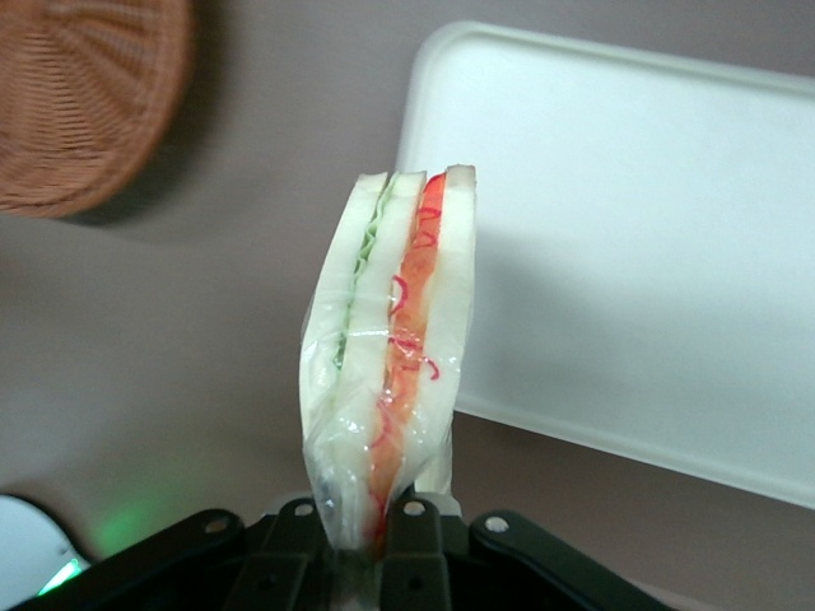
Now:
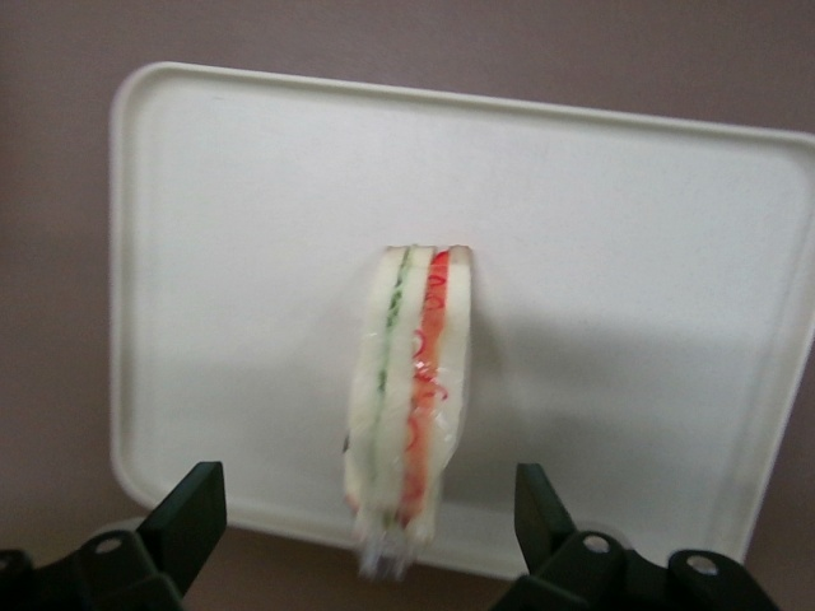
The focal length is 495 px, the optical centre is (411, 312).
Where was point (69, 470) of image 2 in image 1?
hidden
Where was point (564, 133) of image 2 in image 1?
out of view
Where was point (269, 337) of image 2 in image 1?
[513, 266]
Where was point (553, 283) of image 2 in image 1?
[776, 240]
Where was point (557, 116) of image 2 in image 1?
out of view
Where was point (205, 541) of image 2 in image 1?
on the gripper
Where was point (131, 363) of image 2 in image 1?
hidden
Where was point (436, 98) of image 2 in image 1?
[707, 72]
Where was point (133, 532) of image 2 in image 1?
on the gripper
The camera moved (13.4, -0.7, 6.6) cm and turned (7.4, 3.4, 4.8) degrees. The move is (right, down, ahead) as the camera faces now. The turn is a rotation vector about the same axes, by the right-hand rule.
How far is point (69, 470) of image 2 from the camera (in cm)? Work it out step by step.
Match in image 1: hidden, so can't triangulate
Depth by eye ~ 33.0 cm
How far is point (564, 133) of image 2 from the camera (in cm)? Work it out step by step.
Match in image 1: out of view, so can't triangulate
Depth by eye ~ 25.0 cm
